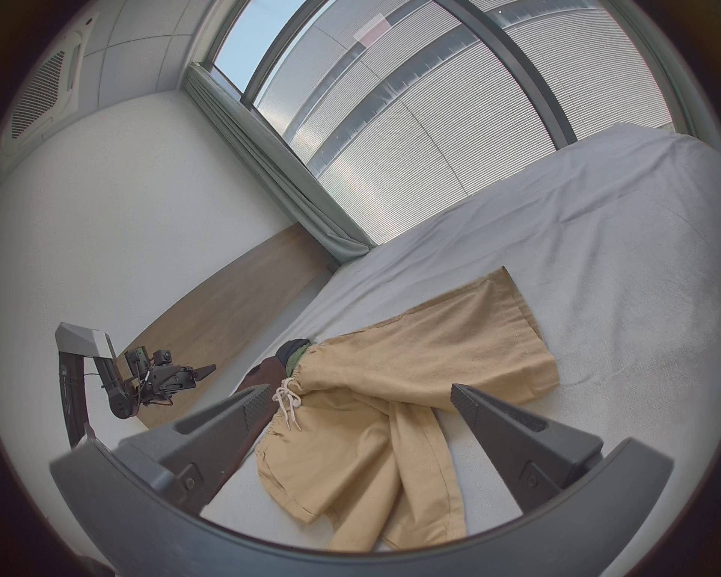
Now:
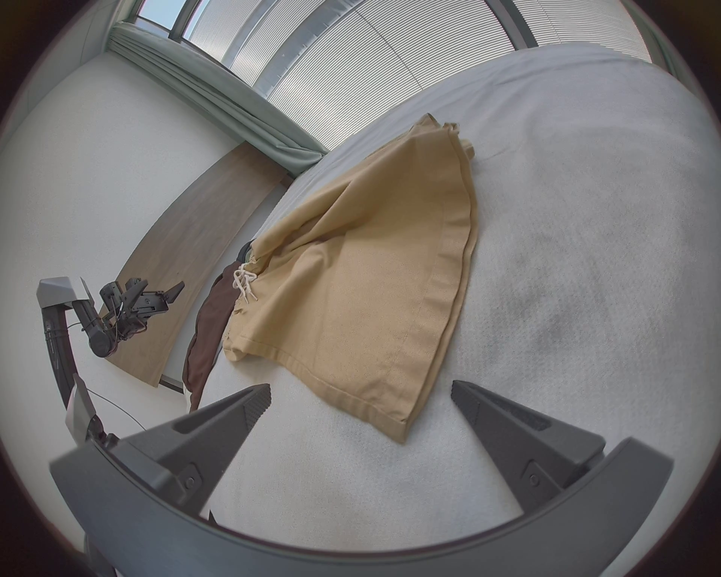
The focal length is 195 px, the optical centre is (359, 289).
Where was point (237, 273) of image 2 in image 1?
[280, 389]
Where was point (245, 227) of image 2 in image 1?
[286, 309]
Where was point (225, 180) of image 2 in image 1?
[275, 258]
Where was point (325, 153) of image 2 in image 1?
[372, 247]
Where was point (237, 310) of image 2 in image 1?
[275, 431]
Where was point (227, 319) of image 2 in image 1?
[260, 428]
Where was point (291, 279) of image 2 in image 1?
[357, 465]
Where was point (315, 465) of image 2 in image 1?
out of view
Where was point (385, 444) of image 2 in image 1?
out of view
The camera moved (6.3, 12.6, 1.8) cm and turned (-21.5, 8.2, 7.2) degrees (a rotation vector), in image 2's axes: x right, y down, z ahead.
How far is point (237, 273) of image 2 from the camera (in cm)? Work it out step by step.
In image 1: (280, 389)
Lens distortion: too large to triangulate
Depth by eye ≈ 39.1 cm
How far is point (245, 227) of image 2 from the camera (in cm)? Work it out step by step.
In image 1: (286, 309)
Lens distortion: too large to triangulate
Depth by eye ≈ 98.8 cm
